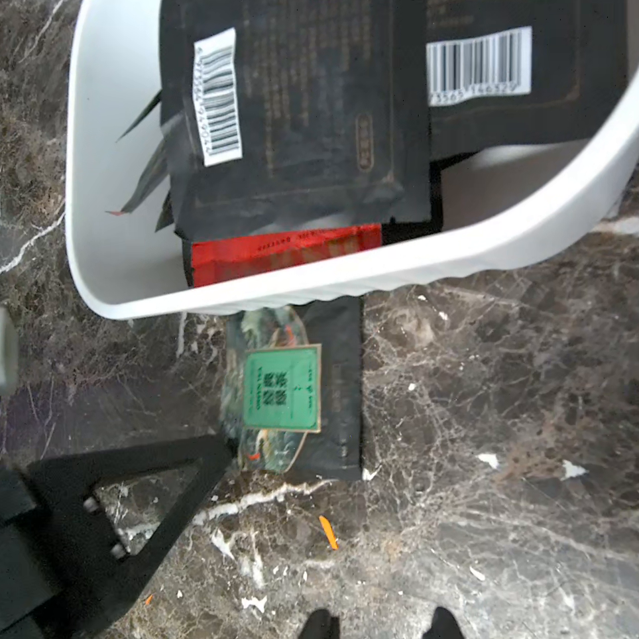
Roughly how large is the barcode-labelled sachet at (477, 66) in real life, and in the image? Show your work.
True span ≈ 2.7 cm
Edge pixels: (426, 74), (531, 59)
Span in pixels = √((531 − 426)² + (74 − 59)²) = 106 px
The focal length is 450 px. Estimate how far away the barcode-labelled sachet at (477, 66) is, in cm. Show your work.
Distance = focal length × true span / span in pixels = 450 × 2.7 / 106 = 11.5 cm
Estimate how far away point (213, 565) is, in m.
0.240
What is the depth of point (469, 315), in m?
0.169
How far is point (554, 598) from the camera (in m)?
0.150
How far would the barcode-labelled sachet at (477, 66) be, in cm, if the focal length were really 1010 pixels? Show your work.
Distance = focal length × true span / span in pixels = 1010 × 2.7 / 106 = 25.7 cm
